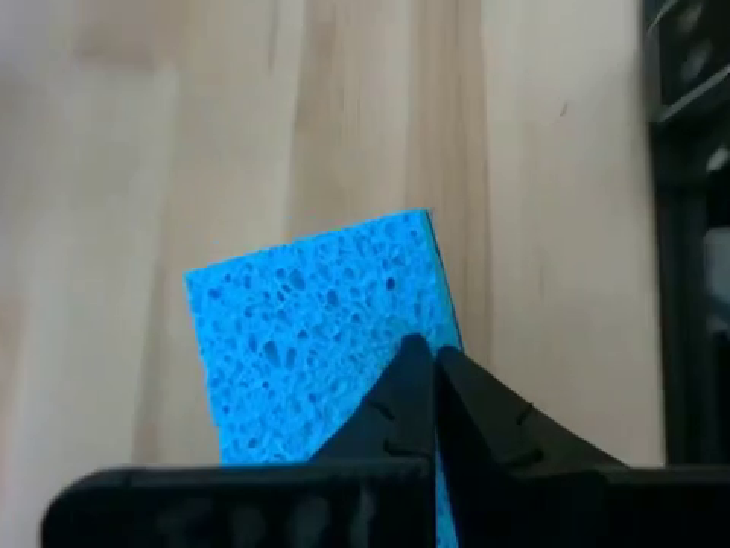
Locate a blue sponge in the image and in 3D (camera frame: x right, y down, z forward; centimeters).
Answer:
[314, 329], at (-1.1, 1.3, 11.2)

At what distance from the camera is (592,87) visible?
18.9 centimetres

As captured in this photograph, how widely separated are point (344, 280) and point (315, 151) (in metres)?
0.089

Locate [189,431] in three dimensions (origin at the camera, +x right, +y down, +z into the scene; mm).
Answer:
(-59, 53, 169)

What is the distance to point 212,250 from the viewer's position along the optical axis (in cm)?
18.0

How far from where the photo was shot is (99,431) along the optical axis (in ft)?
0.556

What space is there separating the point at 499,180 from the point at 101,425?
0.165 meters

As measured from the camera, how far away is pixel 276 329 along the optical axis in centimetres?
11.3

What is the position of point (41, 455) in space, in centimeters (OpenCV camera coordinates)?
(-10.7, 6.1, 16.8)

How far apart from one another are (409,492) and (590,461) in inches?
1.30

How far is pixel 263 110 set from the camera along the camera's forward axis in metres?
0.189

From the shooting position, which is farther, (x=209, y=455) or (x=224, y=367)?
(x=209, y=455)

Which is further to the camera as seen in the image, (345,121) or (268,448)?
(345,121)

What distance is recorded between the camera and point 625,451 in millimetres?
165

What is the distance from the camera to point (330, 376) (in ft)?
0.362

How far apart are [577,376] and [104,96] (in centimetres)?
20.3

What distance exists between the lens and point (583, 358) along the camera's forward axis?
171 mm

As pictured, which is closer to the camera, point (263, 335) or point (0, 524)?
point (263, 335)
